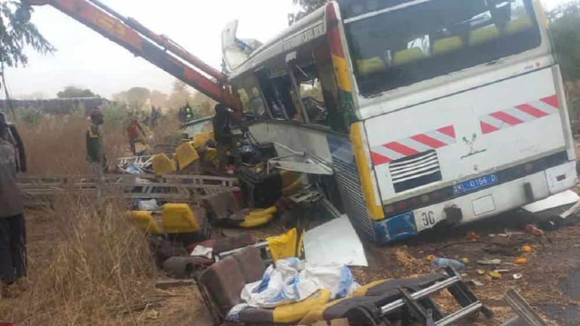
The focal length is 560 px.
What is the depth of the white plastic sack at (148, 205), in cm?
828.9
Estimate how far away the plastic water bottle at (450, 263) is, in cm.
514.8
